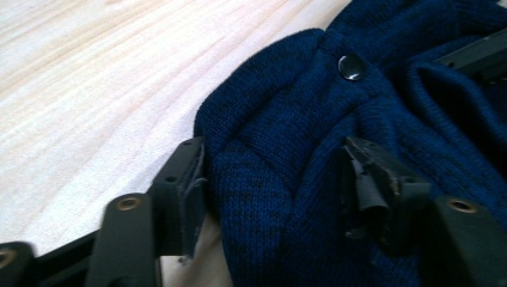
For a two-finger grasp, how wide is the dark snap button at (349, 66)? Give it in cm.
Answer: 1.1 centimeters
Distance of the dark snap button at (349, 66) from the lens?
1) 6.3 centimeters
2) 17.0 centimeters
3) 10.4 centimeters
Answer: 3) 10.4 centimeters
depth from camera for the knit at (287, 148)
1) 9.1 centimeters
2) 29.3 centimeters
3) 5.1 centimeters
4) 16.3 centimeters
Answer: 1) 9.1 centimeters
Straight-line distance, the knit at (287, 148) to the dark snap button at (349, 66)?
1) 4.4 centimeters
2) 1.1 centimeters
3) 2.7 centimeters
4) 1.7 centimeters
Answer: 1) 4.4 centimeters
